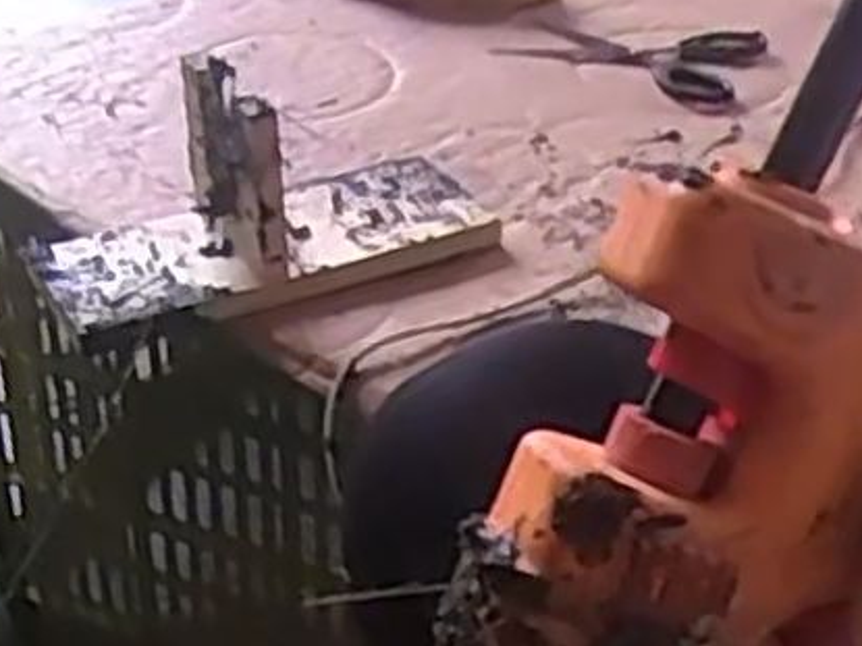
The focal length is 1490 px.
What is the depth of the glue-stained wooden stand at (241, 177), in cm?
65.3
